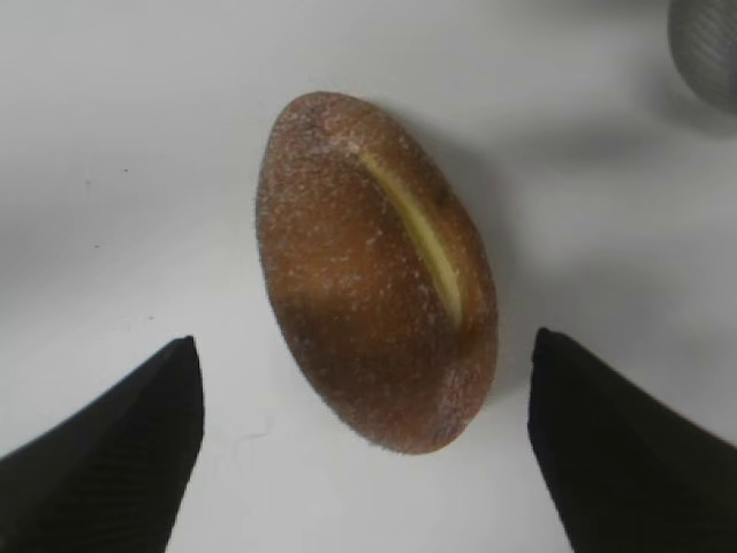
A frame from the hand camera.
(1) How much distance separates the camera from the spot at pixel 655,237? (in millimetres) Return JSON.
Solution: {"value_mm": 205}
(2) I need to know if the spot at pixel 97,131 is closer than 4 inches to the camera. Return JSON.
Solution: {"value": false}
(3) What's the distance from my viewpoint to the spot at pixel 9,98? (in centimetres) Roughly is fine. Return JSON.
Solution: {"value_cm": 21}
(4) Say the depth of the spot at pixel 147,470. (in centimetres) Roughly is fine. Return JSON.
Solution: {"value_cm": 9}
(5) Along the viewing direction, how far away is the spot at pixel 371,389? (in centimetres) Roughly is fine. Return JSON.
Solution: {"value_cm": 15}
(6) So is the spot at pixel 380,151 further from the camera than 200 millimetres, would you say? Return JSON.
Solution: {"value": false}
